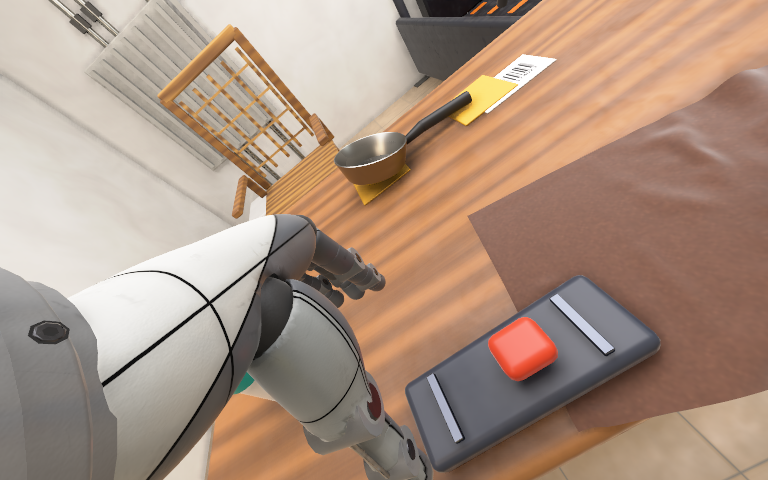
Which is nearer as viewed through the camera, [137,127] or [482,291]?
[482,291]

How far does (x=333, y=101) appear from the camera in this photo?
235.2cm

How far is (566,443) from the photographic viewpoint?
0.655 feet

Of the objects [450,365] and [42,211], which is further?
[42,211]

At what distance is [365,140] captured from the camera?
55.5 centimetres

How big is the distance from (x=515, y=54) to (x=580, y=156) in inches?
12.47

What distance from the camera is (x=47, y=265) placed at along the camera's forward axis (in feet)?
4.250

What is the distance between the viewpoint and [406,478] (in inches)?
4.39

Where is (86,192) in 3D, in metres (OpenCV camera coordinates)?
(-1.791, -0.286, 1.683)

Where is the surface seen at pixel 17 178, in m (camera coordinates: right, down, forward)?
(-1.859, -0.312, 1.418)

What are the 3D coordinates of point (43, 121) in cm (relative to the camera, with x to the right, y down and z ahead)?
(-211.9, -73.7, 174.0)

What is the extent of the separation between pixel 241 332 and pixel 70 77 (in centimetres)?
284.3

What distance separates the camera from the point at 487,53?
579 mm

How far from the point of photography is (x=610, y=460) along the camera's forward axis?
661 mm

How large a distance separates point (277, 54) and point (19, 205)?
5.568 ft

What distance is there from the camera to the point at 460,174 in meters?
0.417

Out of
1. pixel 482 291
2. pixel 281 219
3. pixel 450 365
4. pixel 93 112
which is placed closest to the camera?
pixel 281 219

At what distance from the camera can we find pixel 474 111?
1.573 feet

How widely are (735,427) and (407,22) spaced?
2.442 metres

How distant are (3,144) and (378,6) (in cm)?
238.2

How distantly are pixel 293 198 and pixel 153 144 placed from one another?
1631mm

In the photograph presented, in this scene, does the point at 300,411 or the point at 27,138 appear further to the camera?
the point at 27,138

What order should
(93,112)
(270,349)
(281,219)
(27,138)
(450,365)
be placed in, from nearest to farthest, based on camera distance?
(270,349)
(281,219)
(450,365)
(27,138)
(93,112)
